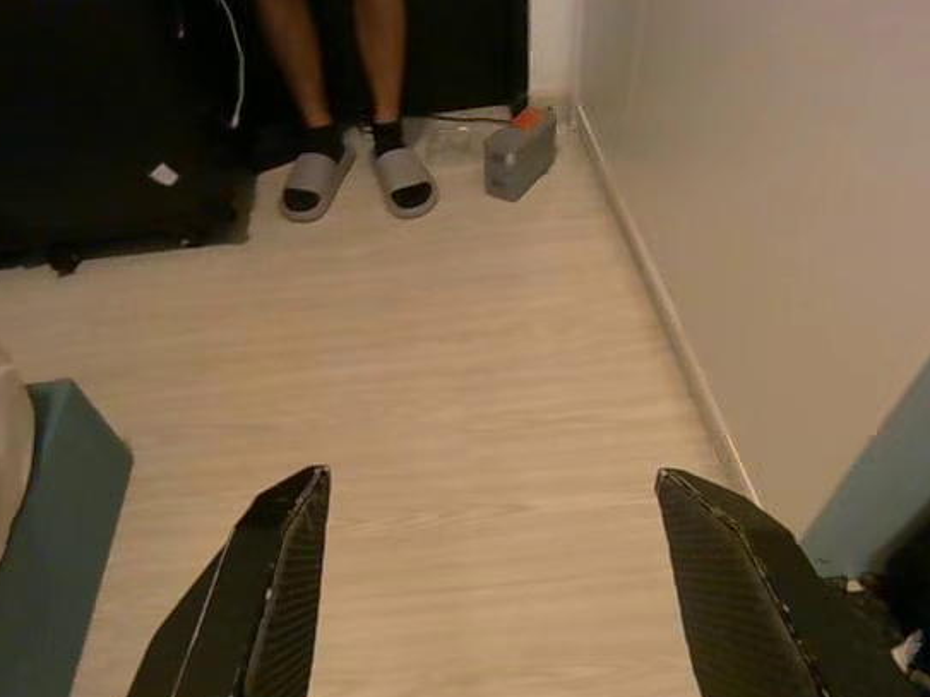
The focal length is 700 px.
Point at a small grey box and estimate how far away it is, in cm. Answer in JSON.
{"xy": [521, 153], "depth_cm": 134.5}
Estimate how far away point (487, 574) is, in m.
0.900
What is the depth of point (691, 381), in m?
1.022
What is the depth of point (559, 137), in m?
1.500
